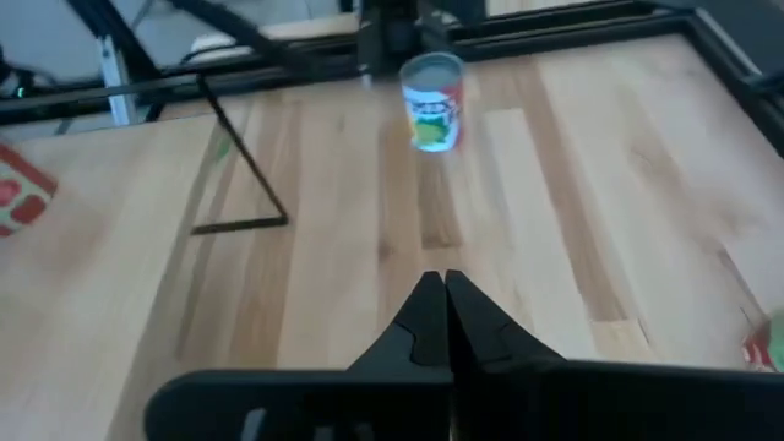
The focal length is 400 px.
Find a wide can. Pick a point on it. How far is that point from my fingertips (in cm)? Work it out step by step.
Where the fingertips would meet: at (434, 292), depth ≈ 10.9 cm
Wide can: at (431, 72), depth ≈ 41.3 cm
Forward = object depth - fingertip depth = 41.3 - 10.9 = 30.4 cm
Right of the fingertips ≈ 2.7 cm
Down from the fingertips ≈ -17.6 cm
Distance = √(forward² + right² + down²) = √(30.4² + 2.7² + (-17.6)²) = 35.2 cm
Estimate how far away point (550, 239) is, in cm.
37.4
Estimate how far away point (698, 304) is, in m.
0.32
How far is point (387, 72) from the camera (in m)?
0.56
